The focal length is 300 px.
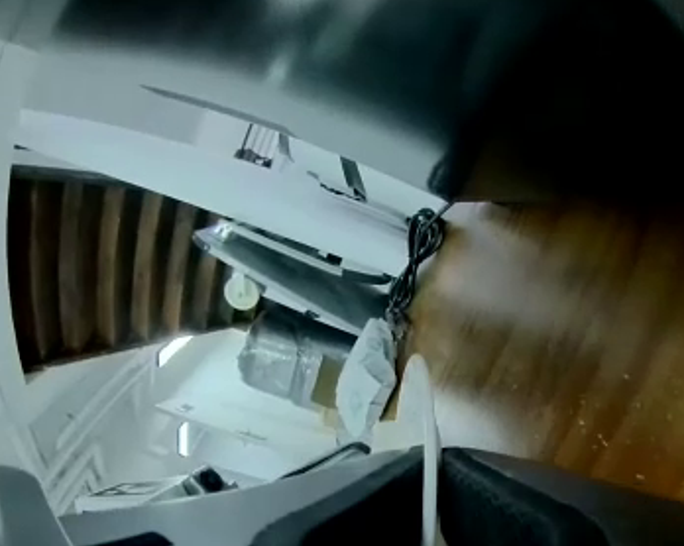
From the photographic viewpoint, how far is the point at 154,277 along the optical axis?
279.0 centimetres

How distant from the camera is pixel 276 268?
1.185m

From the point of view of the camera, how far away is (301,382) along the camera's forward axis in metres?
2.469

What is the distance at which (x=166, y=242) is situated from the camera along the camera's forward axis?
2831mm

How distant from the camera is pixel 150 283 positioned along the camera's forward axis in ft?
9.012

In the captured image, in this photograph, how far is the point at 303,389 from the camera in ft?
8.138
